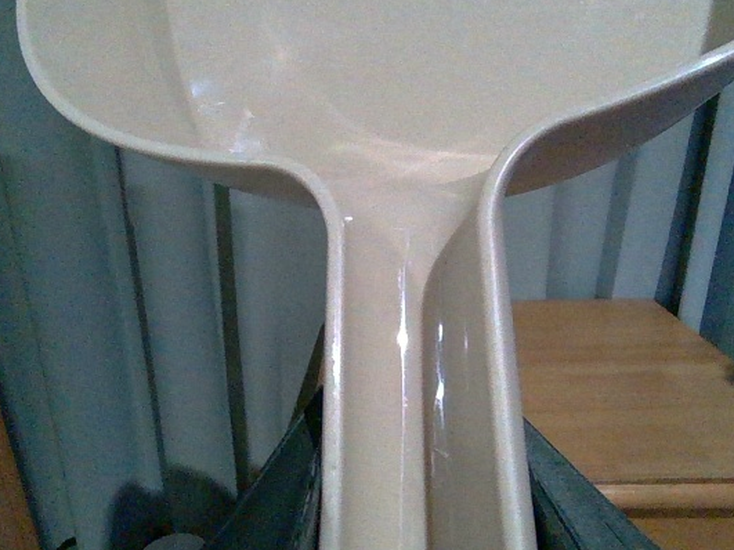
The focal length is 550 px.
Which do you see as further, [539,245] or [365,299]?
[539,245]

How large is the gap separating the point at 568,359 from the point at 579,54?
0.562 m

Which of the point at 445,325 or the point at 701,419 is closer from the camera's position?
the point at 445,325

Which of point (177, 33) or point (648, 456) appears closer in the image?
point (177, 33)

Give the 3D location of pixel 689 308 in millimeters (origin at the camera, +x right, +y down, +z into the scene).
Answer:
(476, 50, 817)

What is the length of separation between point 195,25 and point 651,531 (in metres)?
0.521

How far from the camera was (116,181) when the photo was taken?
73.2 centimetres

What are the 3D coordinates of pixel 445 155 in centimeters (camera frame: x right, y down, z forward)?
(2.4, -3.7, 17.3)

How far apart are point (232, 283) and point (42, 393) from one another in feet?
1.105

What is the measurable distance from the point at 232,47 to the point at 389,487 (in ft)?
0.553

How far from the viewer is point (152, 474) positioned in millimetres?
885

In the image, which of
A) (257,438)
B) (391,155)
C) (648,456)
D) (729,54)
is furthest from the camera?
(257,438)

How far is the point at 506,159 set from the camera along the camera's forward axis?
0.274 feet

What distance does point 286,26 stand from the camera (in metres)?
0.195

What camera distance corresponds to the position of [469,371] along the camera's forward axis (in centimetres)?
8.1

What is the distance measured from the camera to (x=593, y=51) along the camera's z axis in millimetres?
168

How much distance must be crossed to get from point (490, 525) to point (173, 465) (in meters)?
0.875

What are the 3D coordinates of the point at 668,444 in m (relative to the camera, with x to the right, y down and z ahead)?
(0.285, 0.160, 0.519)

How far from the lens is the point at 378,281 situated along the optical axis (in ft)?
0.316

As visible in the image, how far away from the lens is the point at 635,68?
0.536ft

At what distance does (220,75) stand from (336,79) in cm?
4.3

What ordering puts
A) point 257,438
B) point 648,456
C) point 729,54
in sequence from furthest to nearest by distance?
point 257,438 → point 648,456 → point 729,54

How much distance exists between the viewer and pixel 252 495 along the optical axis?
7.1 cm
